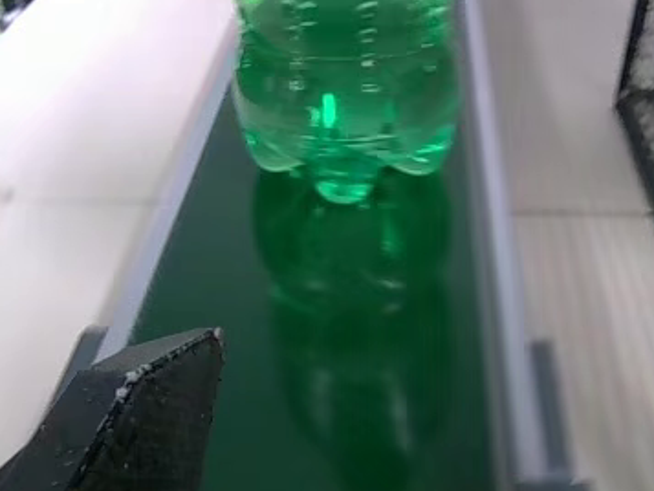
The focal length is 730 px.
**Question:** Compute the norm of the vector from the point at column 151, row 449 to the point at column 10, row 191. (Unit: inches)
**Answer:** Approximately 11.9 inches.

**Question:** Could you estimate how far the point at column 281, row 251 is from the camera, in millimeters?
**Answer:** About 197 millimeters from the camera.

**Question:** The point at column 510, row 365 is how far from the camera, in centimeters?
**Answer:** Depth: 15.2 centimeters.

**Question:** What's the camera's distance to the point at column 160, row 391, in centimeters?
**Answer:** 8.0 centimeters or so.

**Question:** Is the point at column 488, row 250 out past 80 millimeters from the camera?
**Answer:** yep

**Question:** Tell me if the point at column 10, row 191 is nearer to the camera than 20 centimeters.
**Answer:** nope

